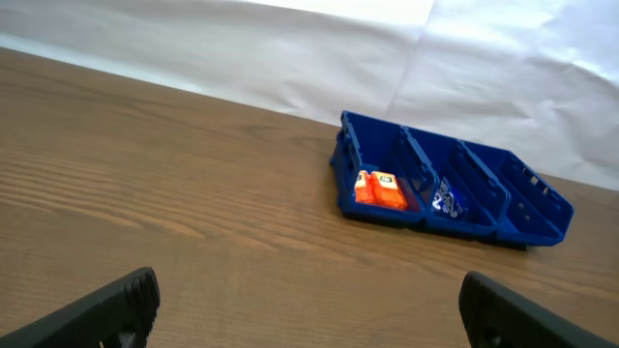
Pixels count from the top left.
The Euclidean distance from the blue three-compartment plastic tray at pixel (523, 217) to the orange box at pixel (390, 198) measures 22 centimeters.
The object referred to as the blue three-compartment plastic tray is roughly 32 centimeters long.
